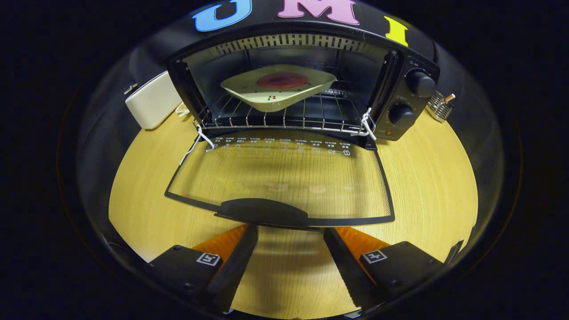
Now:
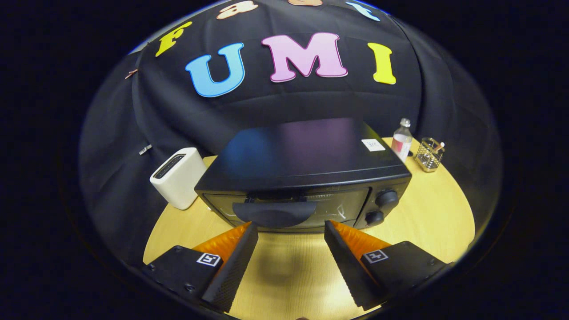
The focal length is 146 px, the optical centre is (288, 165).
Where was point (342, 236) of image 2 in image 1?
on the gripper
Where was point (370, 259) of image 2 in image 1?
on the gripper
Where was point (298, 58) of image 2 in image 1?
out of view
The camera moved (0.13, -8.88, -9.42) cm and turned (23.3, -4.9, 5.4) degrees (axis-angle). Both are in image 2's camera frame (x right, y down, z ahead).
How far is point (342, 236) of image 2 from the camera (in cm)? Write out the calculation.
Match in image 1: it moves with the camera, so can't triangulate
Depth: about 10.9 cm
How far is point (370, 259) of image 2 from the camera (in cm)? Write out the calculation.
Match in image 1: it moves with the camera, so can't triangulate
Depth: about 6.0 cm
